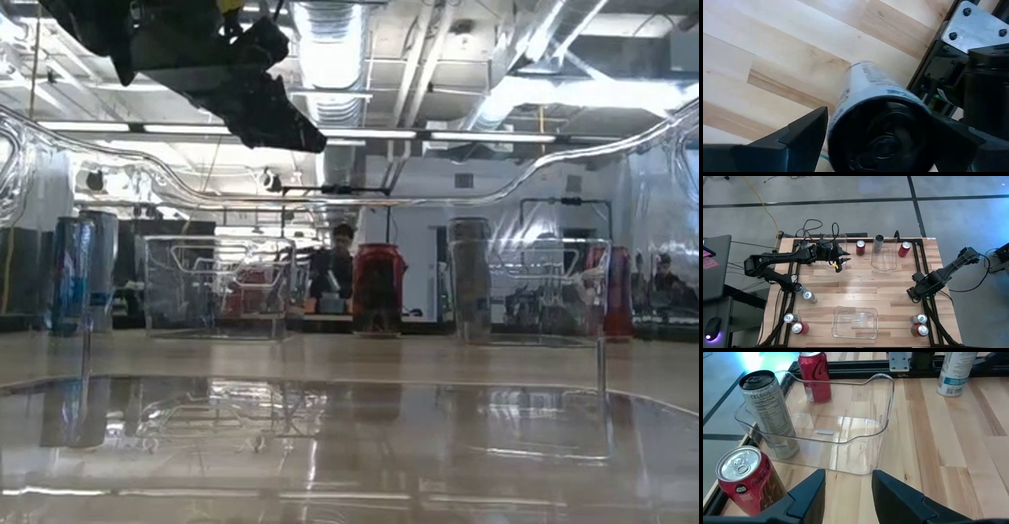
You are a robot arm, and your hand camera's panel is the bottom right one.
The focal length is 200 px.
Laterally, the red can @ x=748, y=479 lies away from the gripper tips by 10.5 cm to the left.
In this image, the dark grey can @ x=769, y=409 sits on the gripper's left.
Counting only the direction the gripper points, the dark grey can @ x=769, y=409 is ahead of the jaw tips by 21.5 cm.
The red can @ x=748, y=479 lies at roughly 22.9 cm from the camera.
